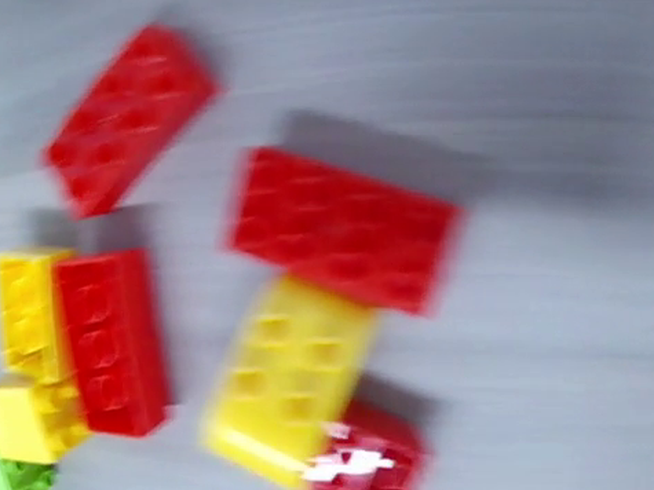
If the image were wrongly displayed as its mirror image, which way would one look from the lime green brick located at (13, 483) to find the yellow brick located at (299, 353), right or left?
left
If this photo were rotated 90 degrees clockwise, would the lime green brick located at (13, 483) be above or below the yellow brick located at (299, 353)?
above
